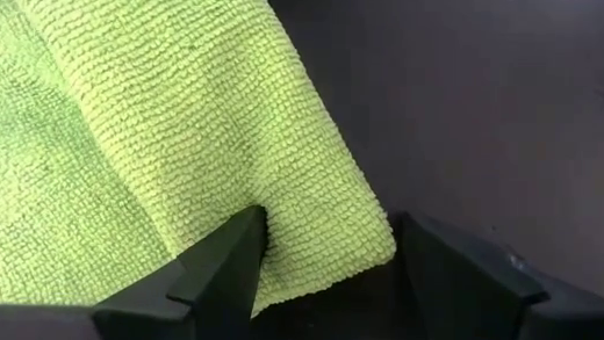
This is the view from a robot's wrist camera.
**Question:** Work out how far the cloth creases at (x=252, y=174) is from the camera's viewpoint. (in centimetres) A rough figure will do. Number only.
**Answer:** 10

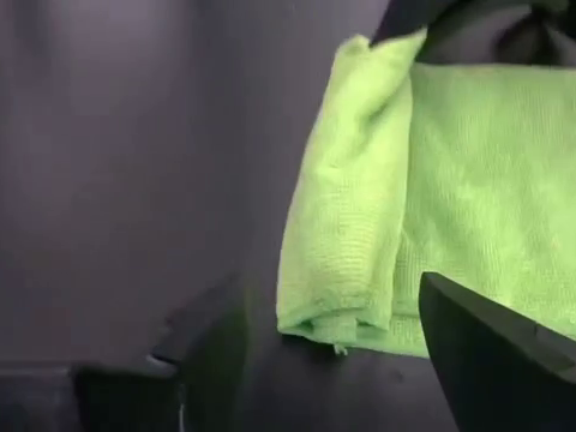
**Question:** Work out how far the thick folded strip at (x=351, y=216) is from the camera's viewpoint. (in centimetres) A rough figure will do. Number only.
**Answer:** 15

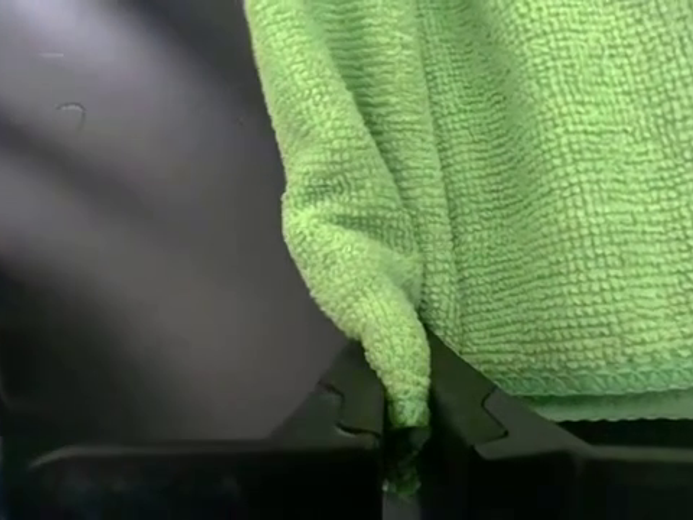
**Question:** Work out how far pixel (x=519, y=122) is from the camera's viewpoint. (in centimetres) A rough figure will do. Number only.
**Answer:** 11

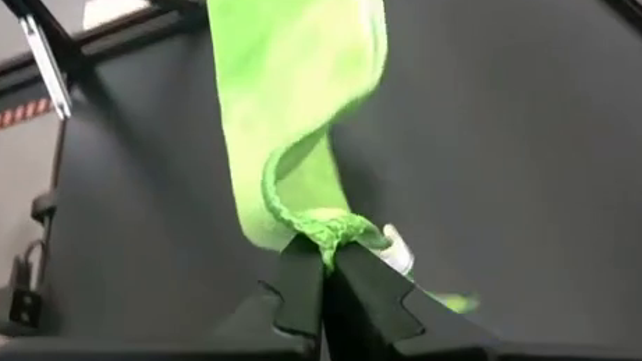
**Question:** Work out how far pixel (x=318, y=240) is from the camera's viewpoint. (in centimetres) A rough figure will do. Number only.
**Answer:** 9

